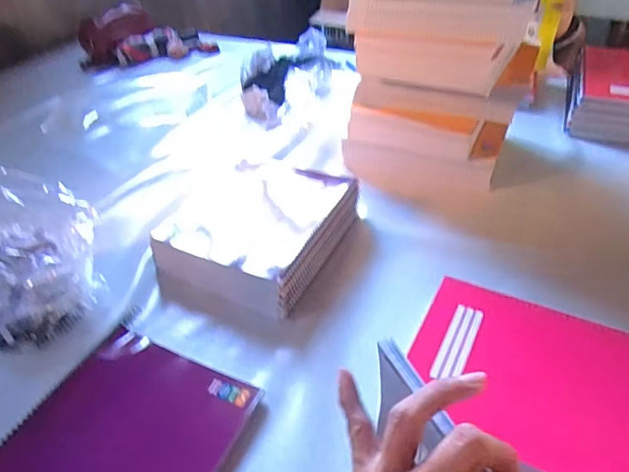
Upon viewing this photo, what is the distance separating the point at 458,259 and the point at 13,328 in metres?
0.573

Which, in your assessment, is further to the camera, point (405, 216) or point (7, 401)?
point (405, 216)

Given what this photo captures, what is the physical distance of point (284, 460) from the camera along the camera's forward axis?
1.507ft

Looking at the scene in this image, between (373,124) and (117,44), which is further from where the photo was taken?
(117,44)

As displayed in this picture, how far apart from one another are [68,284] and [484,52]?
625 millimetres

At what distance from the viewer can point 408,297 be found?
0.621 meters

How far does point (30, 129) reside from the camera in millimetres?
962

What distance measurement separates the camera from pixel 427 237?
0.747 m

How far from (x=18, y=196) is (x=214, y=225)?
0.252 m

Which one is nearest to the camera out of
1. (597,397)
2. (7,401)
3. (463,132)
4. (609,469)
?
(609,469)

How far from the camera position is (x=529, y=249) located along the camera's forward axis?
2.456 ft

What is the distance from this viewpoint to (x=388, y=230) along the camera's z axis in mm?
745

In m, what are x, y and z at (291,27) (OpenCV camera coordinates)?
(-0.117, -1.047, 2.418)

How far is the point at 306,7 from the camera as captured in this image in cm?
236.4

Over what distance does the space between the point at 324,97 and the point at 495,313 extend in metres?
0.591

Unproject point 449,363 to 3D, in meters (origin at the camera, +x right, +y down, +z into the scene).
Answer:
(0.136, 0.129, 0.506)

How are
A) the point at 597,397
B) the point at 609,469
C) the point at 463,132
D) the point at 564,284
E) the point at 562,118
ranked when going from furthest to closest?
the point at 562,118 → the point at 463,132 → the point at 564,284 → the point at 597,397 → the point at 609,469

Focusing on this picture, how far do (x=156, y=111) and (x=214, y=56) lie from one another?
0.303m

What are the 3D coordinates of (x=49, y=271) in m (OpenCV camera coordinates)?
(-0.295, 0.040, 0.510)

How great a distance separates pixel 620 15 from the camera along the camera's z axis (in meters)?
1.950

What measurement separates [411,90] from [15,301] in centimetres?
62.6

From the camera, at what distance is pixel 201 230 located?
659 millimetres

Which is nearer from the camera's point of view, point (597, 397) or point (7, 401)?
point (597, 397)
